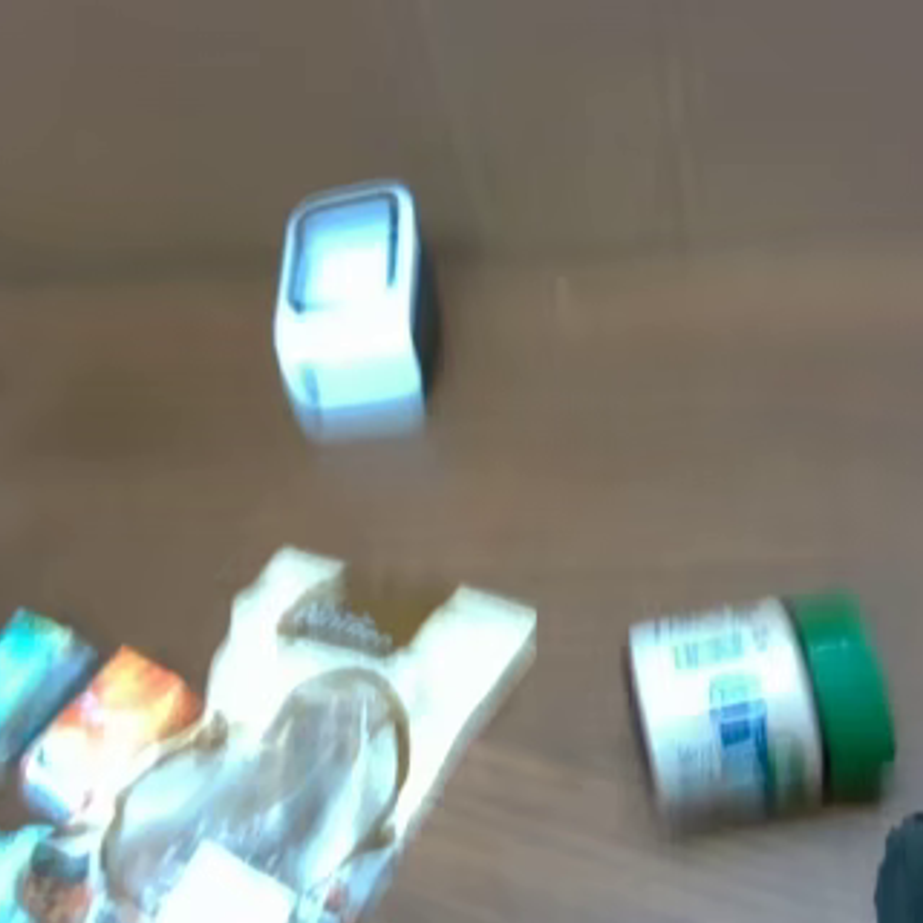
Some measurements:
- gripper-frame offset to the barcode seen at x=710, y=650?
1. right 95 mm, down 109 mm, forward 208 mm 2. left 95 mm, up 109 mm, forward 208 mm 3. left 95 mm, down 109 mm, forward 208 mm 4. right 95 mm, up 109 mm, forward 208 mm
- 1
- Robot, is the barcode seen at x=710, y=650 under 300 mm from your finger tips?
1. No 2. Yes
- 2
